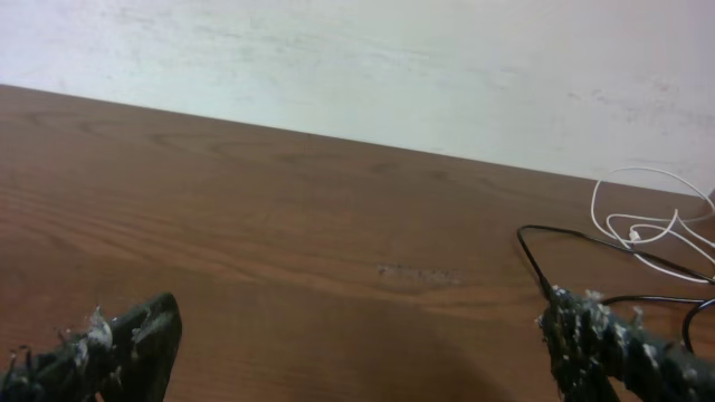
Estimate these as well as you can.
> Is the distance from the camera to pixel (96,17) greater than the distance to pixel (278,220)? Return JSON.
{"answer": true}
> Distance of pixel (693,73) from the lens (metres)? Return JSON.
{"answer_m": 0.516}
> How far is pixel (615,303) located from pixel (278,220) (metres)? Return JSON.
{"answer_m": 0.350}
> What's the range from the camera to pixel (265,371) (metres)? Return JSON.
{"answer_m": 0.251}
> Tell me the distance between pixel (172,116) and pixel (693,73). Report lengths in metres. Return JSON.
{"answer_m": 0.795}
